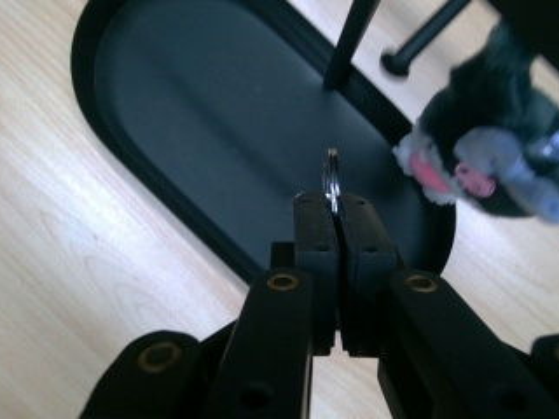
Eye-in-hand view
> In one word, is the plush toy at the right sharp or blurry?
Blurry
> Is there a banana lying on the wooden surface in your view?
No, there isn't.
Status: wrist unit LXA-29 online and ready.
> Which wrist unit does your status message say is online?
LXA-29
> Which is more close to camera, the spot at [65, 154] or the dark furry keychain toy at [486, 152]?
the dark furry keychain toy at [486, 152]
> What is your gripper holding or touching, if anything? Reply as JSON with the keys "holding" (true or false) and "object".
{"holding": true, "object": "metal ring"}
